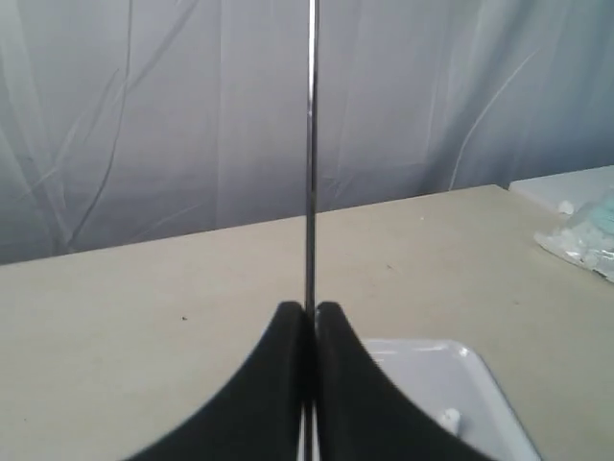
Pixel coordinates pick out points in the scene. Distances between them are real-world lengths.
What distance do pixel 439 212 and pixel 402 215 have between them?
0.276ft

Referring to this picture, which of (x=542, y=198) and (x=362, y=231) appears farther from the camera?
(x=542, y=198)

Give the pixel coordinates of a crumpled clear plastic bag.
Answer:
(587, 235)

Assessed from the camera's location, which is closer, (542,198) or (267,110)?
(267,110)

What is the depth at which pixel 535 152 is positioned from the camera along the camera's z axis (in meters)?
1.199

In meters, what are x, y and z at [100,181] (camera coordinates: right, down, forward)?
(-0.336, -0.044, 0.778)

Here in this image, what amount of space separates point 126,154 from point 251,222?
0.276 metres

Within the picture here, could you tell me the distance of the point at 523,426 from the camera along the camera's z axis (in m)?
0.486

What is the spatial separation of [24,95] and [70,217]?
20.9cm

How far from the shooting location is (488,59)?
0.976 metres

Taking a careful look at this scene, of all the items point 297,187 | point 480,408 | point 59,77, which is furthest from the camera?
point 297,187

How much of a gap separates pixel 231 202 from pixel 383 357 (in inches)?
18.08

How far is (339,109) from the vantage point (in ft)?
2.914

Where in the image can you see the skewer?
[312,144]

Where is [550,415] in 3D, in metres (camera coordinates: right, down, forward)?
(0.258, 0.218, 0.503)

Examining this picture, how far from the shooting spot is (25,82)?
0.664 metres

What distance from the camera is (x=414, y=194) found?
1095 millimetres

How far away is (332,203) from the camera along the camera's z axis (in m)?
1.002

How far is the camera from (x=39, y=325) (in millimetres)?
530
